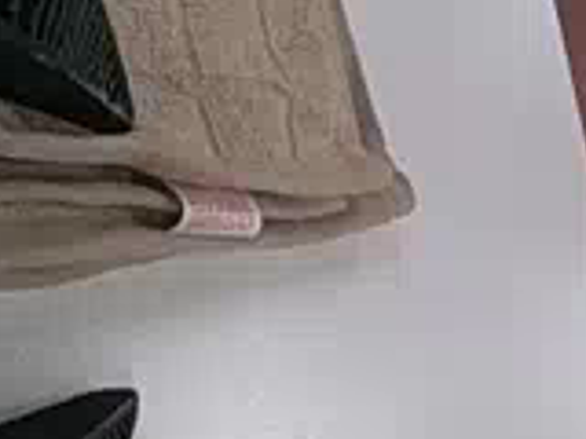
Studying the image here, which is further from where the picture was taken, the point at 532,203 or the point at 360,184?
the point at 532,203

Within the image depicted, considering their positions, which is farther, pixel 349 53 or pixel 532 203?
pixel 532 203

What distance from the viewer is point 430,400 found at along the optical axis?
284mm

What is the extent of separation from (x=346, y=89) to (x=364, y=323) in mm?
79

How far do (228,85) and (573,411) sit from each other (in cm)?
22.0

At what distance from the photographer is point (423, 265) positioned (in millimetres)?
296

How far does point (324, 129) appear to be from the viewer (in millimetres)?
254

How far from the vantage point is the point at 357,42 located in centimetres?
29.6

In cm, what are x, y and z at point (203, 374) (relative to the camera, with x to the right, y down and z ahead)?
(-2.4, 4.4, 22.9)

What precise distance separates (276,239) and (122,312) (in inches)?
2.06

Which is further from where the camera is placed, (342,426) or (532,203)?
(532,203)

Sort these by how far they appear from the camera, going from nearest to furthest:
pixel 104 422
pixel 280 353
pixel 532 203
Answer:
1. pixel 104 422
2. pixel 280 353
3. pixel 532 203

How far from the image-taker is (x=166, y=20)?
232mm

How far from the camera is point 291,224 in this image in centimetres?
25.0

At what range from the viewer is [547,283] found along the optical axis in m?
0.351

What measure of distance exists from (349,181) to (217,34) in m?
0.059

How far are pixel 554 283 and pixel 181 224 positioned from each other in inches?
8.16

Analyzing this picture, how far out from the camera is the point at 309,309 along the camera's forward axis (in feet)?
0.844

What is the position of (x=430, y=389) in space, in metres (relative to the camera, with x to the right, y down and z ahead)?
(0.050, 0.062, 0.285)

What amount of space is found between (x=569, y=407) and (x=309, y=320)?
157 mm

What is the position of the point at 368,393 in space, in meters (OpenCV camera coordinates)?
(0.026, 0.059, 0.265)

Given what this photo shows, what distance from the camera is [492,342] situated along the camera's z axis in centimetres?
31.4

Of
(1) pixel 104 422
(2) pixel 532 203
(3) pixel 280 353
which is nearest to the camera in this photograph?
(1) pixel 104 422
